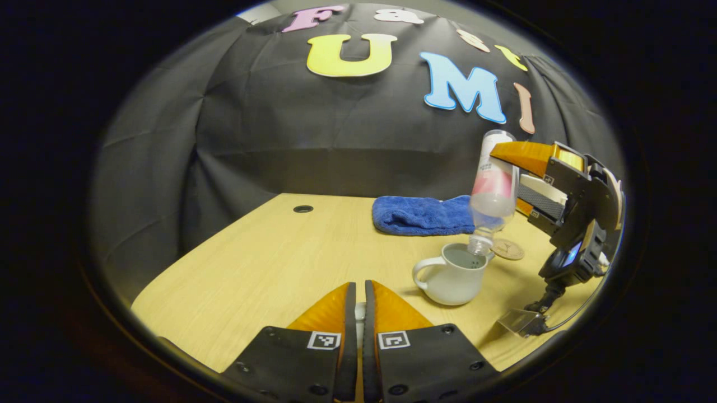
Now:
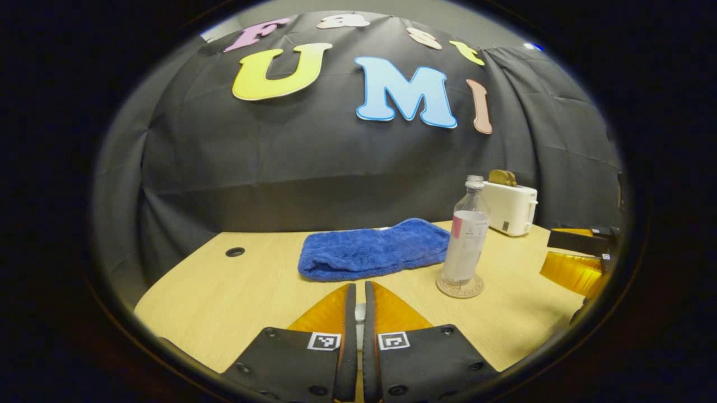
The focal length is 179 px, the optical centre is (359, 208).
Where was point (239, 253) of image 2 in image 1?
[307, 210]
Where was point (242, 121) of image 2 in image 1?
[318, 92]
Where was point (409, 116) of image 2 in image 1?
[467, 108]
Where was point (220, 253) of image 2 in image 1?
[288, 209]
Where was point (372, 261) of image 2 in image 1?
[439, 221]
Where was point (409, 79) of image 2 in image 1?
[466, 77]
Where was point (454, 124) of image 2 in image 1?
[503, 120]
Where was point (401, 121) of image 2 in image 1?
[461, 112]
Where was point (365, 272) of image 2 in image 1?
[433, 230]
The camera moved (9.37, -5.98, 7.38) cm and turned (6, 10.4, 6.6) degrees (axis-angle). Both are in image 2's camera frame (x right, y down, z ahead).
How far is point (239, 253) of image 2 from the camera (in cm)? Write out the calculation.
In image 1: (307, 210)
Lens distortion: too large to triangulate
Depth by eye: about 40.1 cm
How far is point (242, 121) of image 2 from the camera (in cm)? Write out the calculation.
In image 1: (318, 92)
Lens distortion: too large to triangulate
Depth by eye: about 41.8 cm
